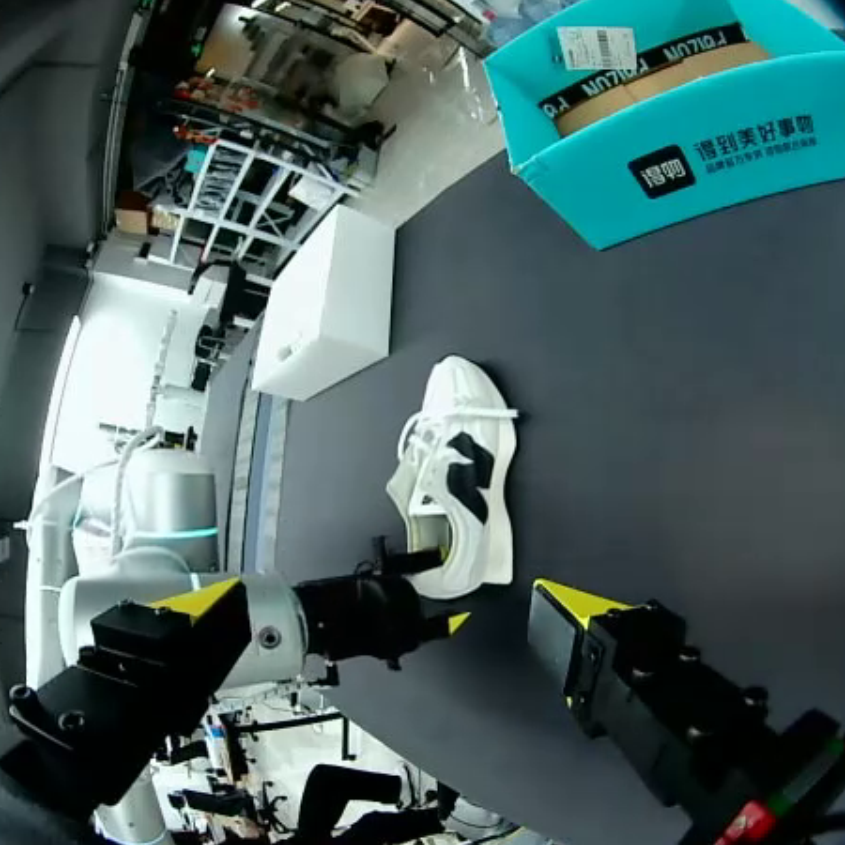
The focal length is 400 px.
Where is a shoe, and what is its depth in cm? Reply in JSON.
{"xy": [457, 449], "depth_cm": 42.1}
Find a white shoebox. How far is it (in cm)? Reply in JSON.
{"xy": [327, 320], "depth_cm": 61.9}
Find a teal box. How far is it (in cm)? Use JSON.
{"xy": [614, 164], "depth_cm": 23.8}
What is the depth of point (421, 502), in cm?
41.4
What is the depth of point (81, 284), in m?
3.52
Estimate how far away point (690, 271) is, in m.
0.28
